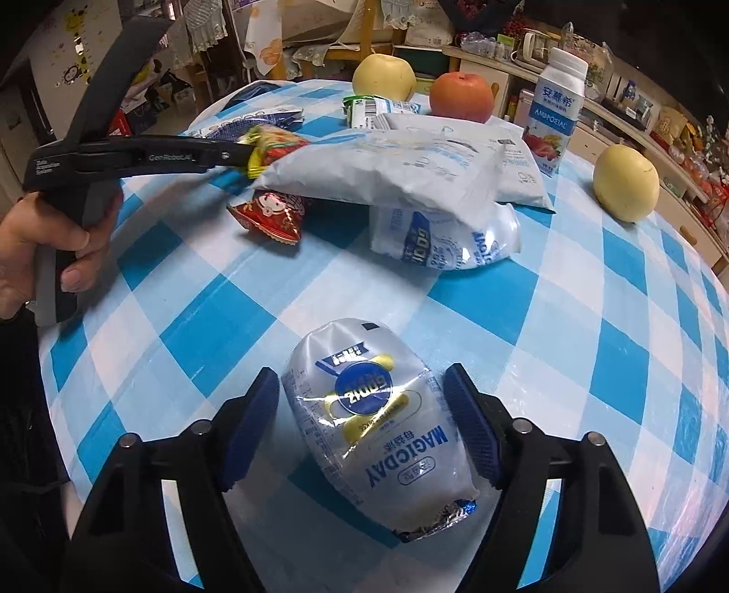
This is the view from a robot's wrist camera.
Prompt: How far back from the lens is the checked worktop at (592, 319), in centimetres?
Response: About 13.0 cm from the camera.

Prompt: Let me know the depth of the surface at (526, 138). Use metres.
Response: The depth is 0.209 m.

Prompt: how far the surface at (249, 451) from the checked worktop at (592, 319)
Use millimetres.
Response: Roughly 194 mm.

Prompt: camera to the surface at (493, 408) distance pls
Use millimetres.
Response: Somewhere near 80 mm.

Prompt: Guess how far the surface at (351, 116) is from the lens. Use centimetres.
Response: Depth: 20.2 cm.

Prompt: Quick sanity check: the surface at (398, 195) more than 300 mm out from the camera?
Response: No

